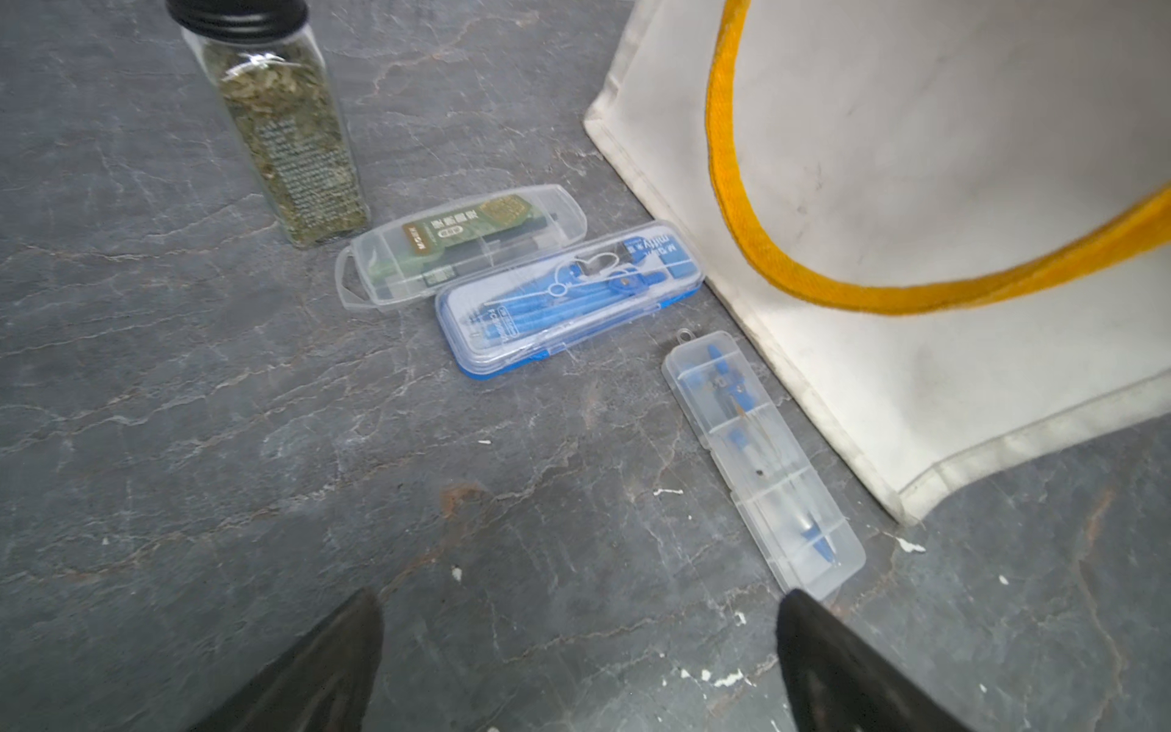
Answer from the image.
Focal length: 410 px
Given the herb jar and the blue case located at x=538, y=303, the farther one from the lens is the blue case.
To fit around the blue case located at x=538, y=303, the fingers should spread 5 cm.
